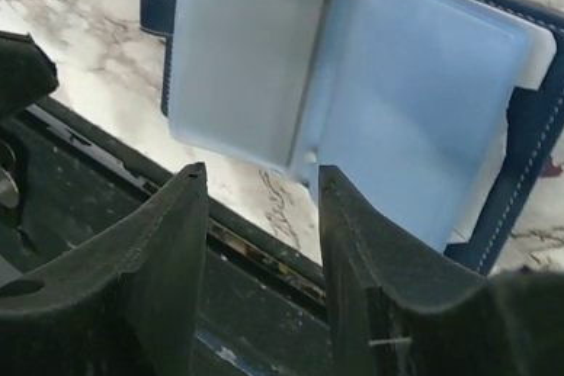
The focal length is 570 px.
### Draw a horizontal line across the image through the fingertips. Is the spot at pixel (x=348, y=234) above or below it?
In the image, the spot at pixel (x=348, y=234) is below the fingertips.

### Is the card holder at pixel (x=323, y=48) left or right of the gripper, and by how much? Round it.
Seen from the wrist camera, the card holder at pixel (x=323, y=48) is offset from the fingertips by 2 cm right.

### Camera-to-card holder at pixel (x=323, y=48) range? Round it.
Relative to the camera, the card holder at pixel (x=323, y=48) sits at a depth of 20 cm.

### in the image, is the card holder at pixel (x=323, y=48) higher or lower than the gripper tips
The card holder at pixel (x=323, y=48) is higher in the image.

